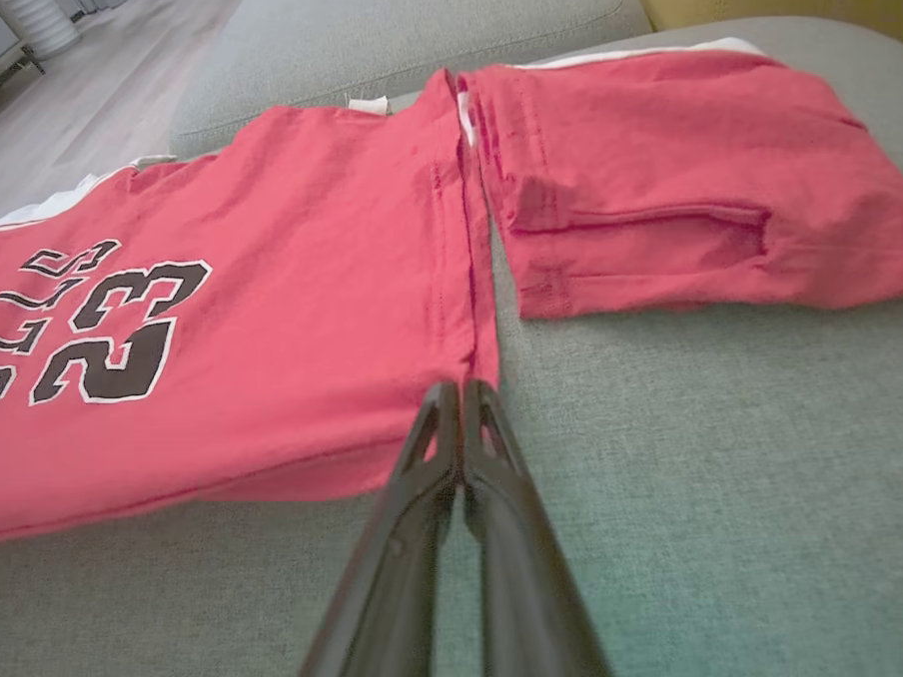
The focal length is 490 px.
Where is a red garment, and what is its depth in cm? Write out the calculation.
Pixel: (695, 186)
Endpoints: (486, 188), (901, 175)
Apparent span = sqrt((901 - 486)**2 + (188 - 175)**2) = 415 px
True span ~ 15.0 cm
Depth = focal length * true span / apparent span = 490 * 15.0 / 415 = 17.7 cm
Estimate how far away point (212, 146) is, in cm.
52.5
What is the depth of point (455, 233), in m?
0.224
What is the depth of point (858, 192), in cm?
15.8
